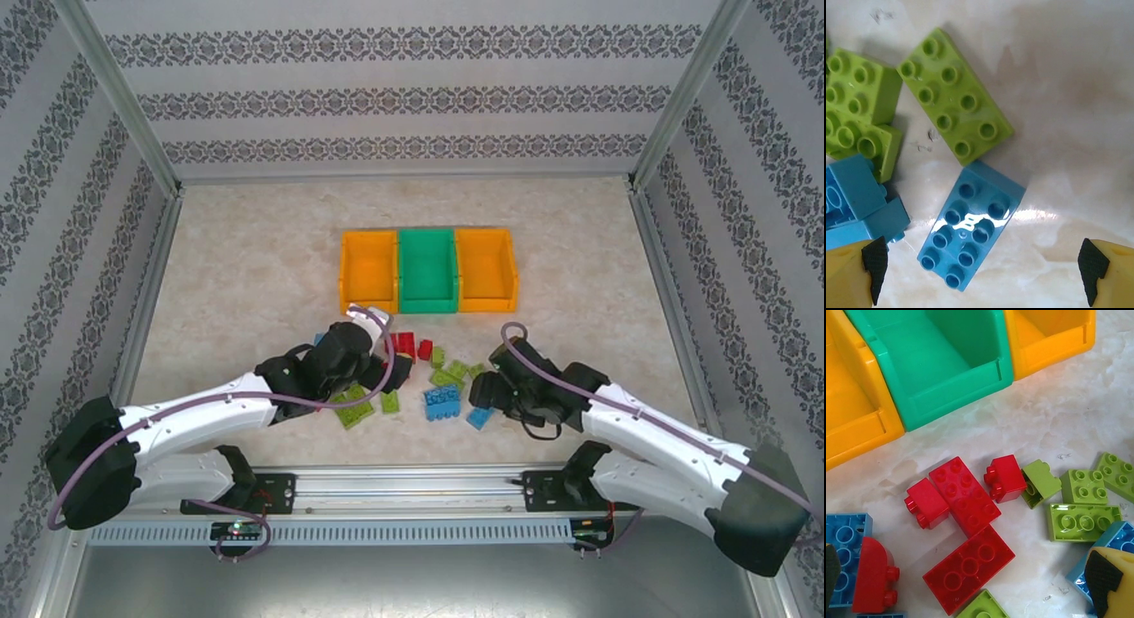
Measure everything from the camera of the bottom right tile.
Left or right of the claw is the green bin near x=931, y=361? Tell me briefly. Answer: Pretty sure it's left.
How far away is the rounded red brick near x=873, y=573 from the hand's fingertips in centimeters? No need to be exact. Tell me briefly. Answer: Around 10 centimetres to the rounded red brick near x=873, y=573.
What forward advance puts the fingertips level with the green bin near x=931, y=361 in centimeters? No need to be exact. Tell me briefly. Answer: The green bin near x=931, y=361: 25 centimetres.
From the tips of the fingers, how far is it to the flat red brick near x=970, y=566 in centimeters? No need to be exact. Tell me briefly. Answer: It's 10 centimetres.
